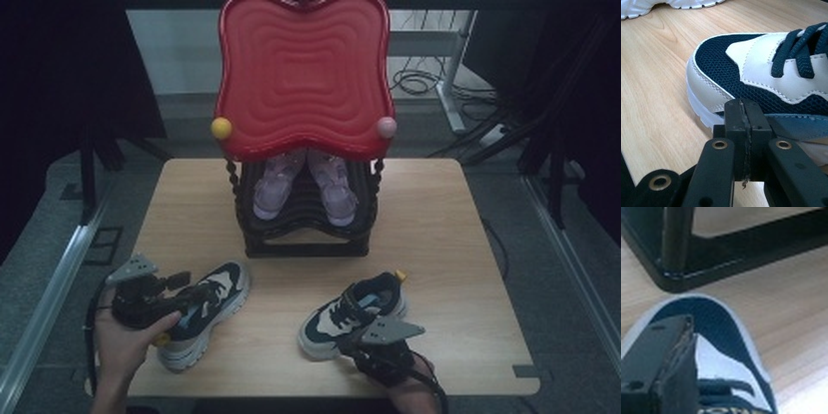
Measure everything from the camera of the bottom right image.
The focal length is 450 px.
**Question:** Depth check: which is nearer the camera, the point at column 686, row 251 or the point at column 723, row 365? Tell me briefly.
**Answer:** the point at column 723, row 365

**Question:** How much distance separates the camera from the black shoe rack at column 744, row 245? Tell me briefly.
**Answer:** Estimated at 32 cm.

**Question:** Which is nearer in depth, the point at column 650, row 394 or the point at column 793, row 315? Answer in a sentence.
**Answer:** It's the point at column 650, row 394.

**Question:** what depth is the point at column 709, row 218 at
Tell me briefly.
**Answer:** Looks like 35 cm.

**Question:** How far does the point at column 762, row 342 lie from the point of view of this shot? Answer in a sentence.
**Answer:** Its depth is about 28 cm.

